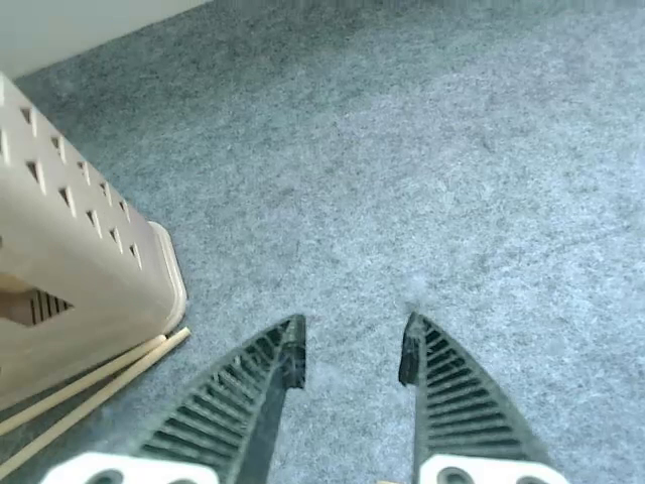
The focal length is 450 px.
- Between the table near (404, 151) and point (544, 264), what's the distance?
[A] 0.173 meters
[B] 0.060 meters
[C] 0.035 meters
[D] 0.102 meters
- D
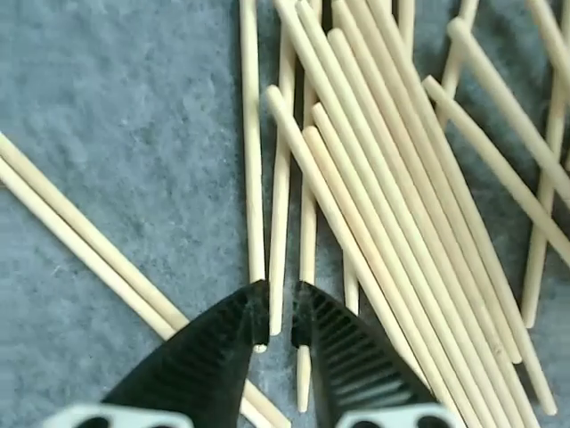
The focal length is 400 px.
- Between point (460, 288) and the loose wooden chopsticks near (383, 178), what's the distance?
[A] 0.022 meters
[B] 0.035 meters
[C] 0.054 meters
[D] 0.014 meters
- C
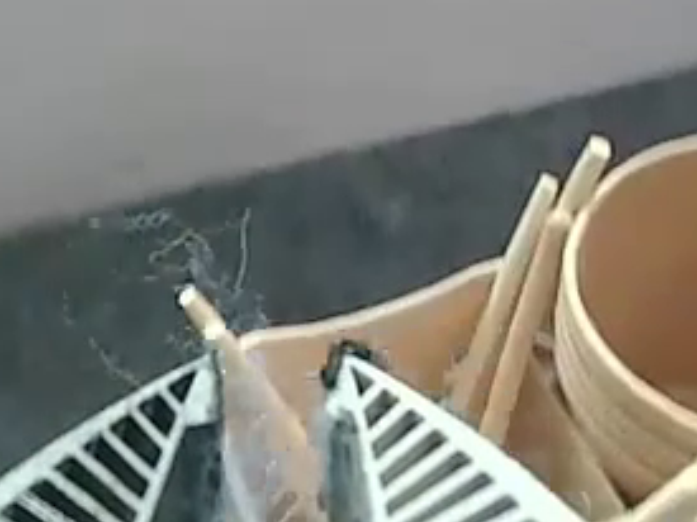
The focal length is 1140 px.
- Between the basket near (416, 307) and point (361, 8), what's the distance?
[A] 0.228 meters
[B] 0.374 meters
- A
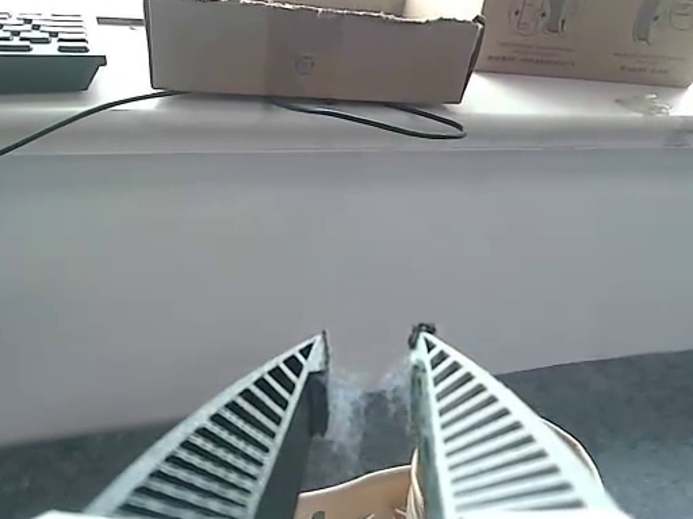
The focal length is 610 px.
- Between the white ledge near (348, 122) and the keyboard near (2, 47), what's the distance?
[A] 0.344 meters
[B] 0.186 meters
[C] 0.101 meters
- B
